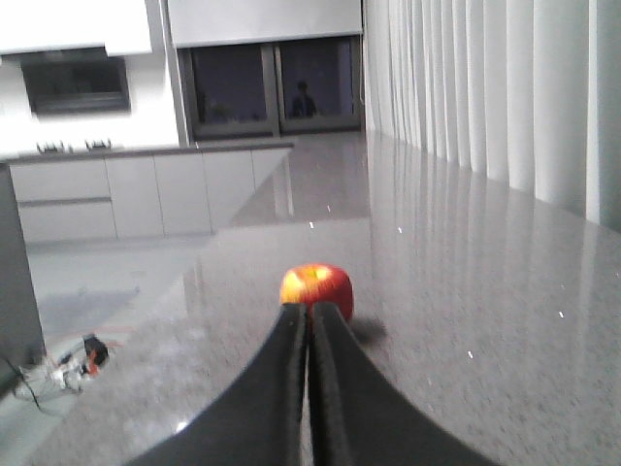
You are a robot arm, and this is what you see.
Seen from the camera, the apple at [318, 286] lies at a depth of forty-four centimetres.
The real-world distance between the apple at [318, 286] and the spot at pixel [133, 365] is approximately eighteen centimetres.
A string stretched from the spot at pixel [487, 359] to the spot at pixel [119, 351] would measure thirty-four centimetres.
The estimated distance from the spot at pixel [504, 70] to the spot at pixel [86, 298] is two hundred eighty-five centimetres.
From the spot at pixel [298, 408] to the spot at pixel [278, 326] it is three centimetres.
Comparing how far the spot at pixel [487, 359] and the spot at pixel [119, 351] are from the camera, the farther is the spot at pixel [119, 351].
